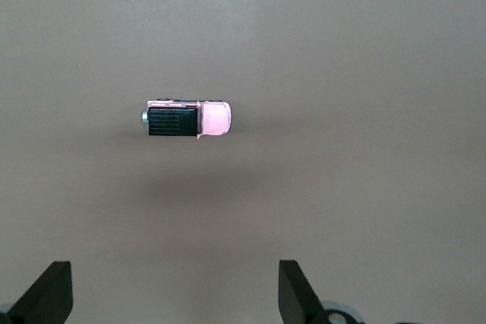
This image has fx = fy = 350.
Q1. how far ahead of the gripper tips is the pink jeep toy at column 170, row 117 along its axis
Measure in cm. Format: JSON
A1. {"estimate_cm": 34.0}

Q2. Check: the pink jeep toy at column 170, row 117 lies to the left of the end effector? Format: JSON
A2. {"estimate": true}

